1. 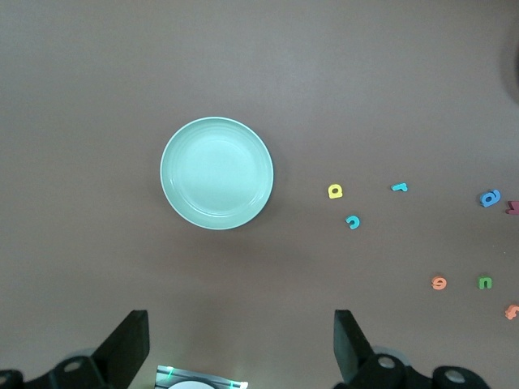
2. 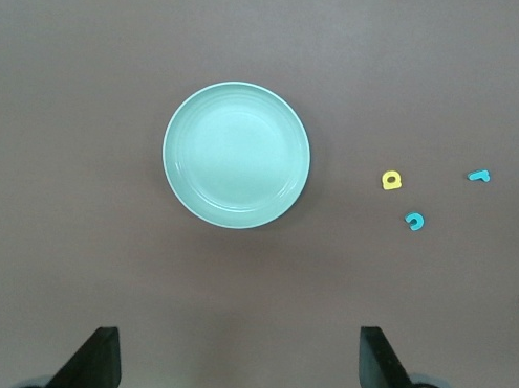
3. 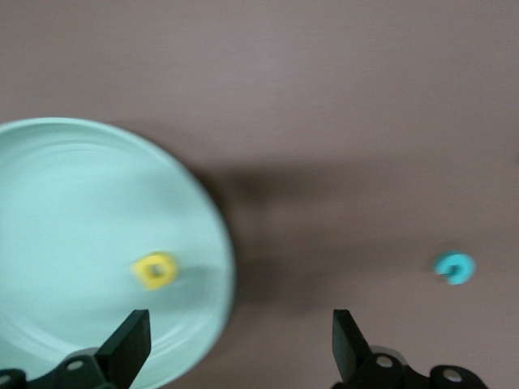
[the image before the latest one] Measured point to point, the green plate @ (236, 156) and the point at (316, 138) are 11 cm apart.
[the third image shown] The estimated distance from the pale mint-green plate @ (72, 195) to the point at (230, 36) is 15 cm.
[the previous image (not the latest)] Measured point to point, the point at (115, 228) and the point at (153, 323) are 16 cm apart.
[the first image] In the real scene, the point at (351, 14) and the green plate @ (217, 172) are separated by 35 cm, point to point.
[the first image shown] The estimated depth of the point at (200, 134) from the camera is 55 cm.
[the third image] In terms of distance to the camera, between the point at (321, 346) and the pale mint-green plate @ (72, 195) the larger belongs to the point at (321, 346).
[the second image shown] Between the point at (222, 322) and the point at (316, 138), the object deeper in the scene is the point at (222, 322).
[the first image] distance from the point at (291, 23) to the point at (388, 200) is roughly 35 cm
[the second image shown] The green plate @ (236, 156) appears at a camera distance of 56 cm.
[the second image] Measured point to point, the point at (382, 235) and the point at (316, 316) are 16 cm apart.
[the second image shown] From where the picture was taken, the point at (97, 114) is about 57 cm away.
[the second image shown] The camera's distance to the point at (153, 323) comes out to 65 cm.
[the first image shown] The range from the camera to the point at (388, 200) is 58 cm.
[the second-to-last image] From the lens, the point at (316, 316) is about 62 cm away.
